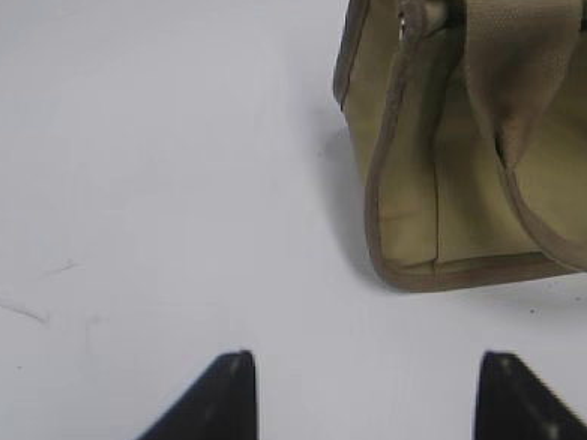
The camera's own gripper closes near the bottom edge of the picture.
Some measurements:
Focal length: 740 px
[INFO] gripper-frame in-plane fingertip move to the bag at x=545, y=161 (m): right 0.10, down 0.04
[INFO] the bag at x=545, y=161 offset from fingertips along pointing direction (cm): 28
